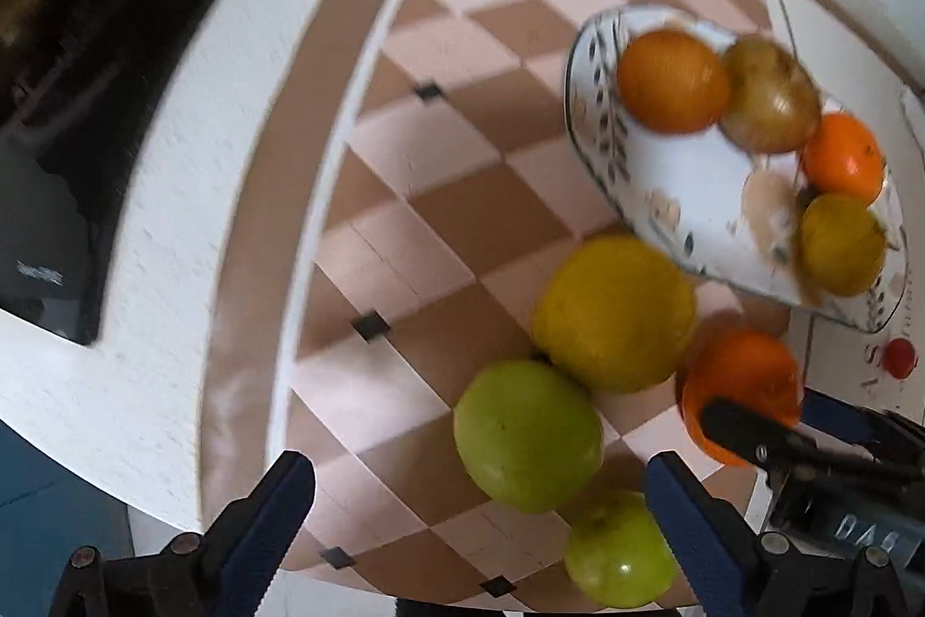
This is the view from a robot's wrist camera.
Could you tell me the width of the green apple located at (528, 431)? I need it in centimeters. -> The width of the green apple located at (528, 431) is 5.7 cm.
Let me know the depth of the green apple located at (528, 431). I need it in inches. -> The green apple located at (528, 431) is at a depth of 5.5 in.
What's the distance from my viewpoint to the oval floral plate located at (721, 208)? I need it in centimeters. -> The camera sees the oval floral plate located at (721, 208) at a depth of 18.8 cm.
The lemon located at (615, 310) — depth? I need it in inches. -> The lemon located at (615, 310) appears at a camera distance of 5.3 in.
